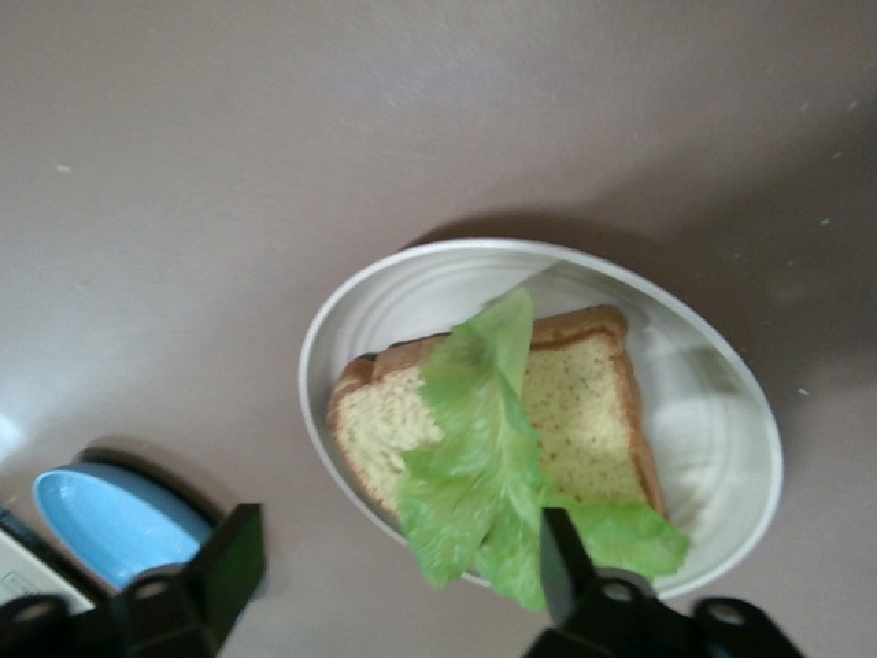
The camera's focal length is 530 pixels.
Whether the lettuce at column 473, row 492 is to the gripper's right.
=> yes
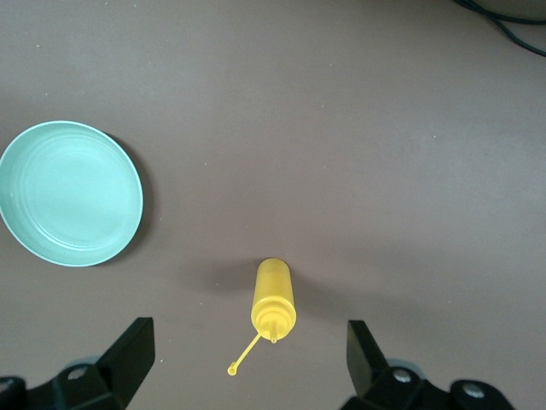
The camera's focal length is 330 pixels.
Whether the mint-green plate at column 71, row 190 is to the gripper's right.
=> no
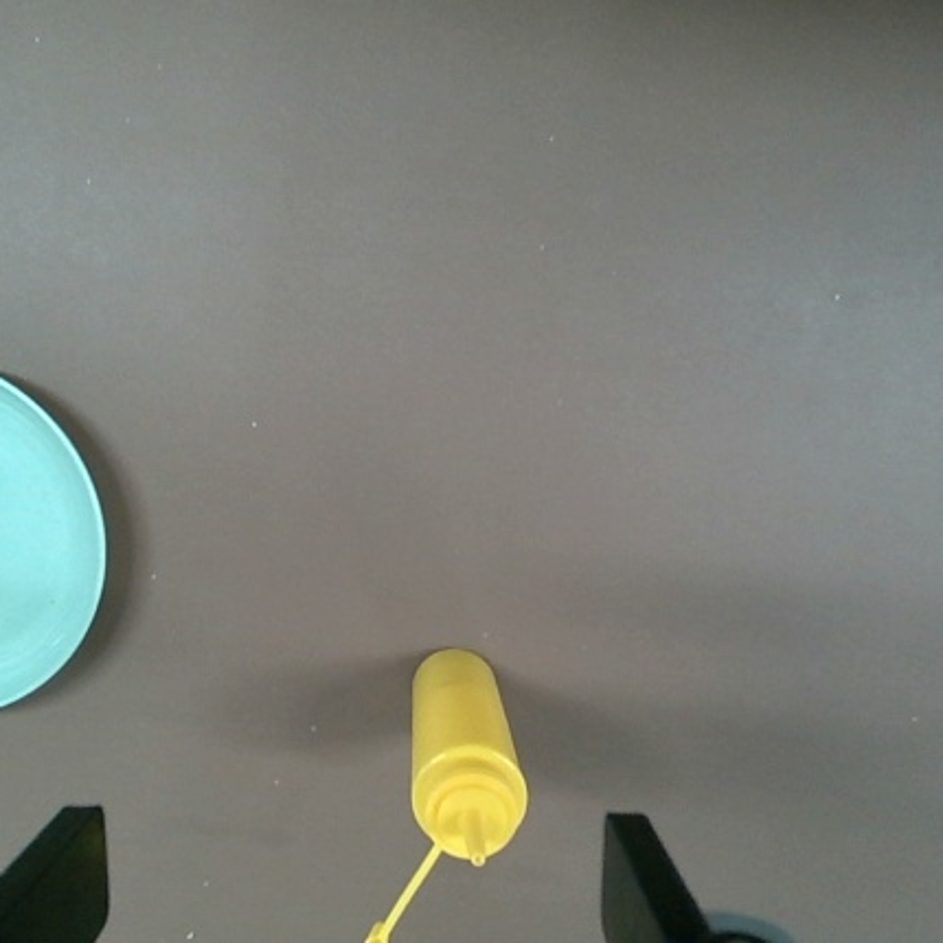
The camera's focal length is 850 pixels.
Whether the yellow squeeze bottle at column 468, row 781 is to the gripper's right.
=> yes
